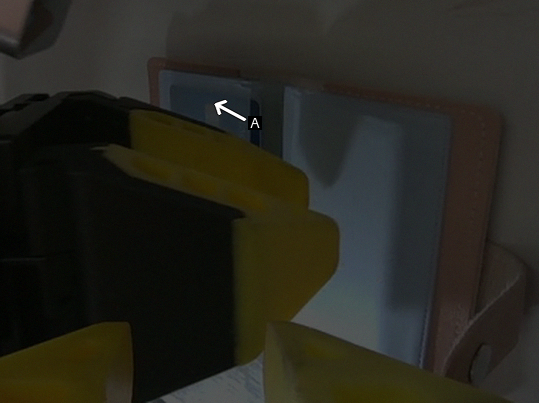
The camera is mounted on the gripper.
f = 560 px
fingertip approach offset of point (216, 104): 0.143 m
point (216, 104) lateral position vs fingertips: right: 0.007 m
